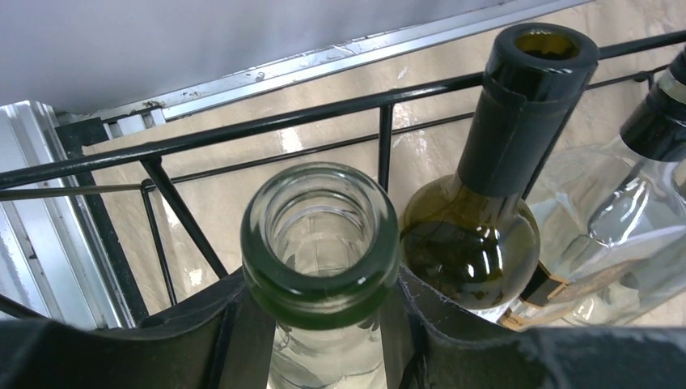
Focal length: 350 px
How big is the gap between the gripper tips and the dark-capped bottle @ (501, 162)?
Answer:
7.7 centimetres
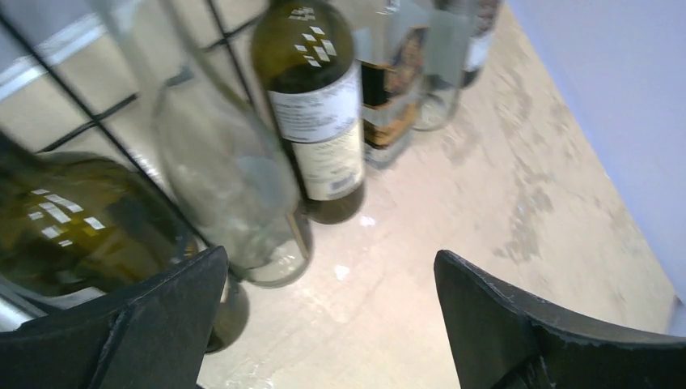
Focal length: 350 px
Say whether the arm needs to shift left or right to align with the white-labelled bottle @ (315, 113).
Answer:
left
